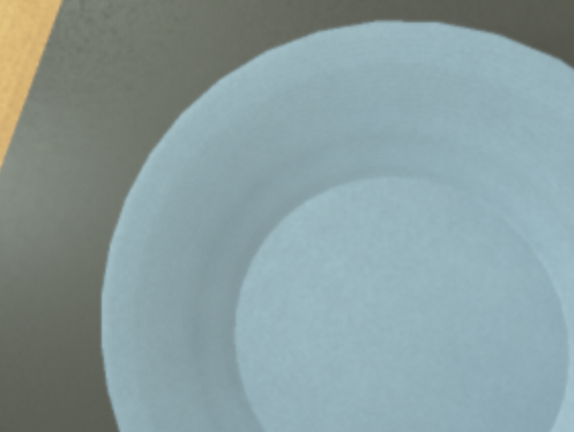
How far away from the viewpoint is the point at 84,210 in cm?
21.4

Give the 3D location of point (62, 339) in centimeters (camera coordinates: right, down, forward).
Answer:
(-7.6, 4.3, 22.1)

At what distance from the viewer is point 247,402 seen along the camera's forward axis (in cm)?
18.9

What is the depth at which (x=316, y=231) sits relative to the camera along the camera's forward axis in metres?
0.178

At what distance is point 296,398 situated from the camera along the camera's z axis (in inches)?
7.20

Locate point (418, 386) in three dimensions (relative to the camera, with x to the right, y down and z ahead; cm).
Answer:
(3.7, 4.8, 16.8)

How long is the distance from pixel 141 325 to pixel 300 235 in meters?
0.055

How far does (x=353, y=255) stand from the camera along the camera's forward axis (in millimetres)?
174

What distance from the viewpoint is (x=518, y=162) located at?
0.149 m

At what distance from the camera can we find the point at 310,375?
0.593ft

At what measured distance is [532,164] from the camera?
0.484 feet
